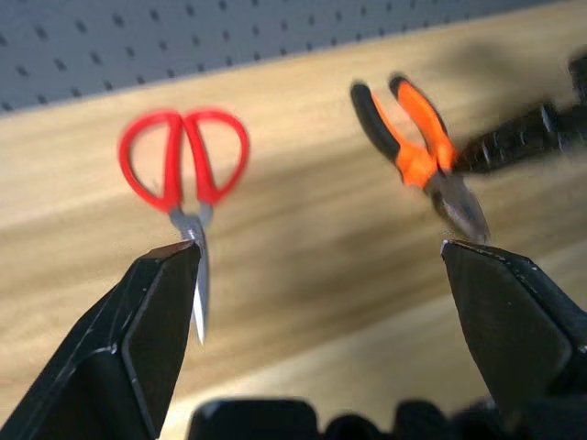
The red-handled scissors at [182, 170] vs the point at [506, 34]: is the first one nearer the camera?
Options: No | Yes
Yes
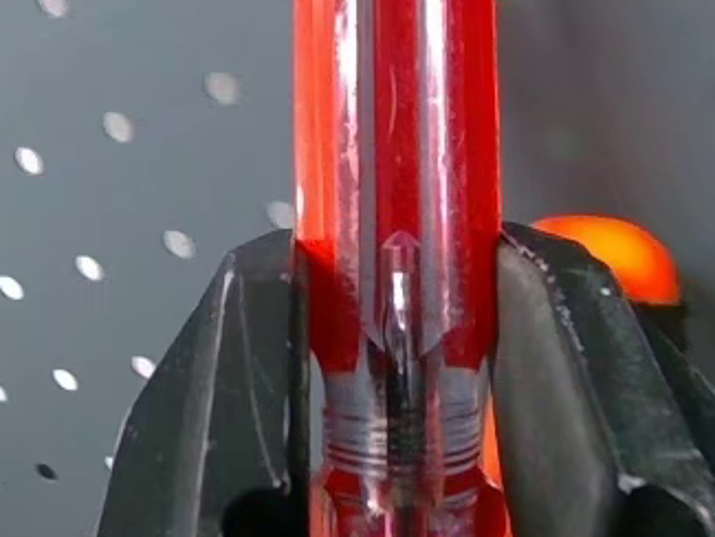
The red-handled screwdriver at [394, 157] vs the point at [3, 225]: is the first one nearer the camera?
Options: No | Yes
Yes
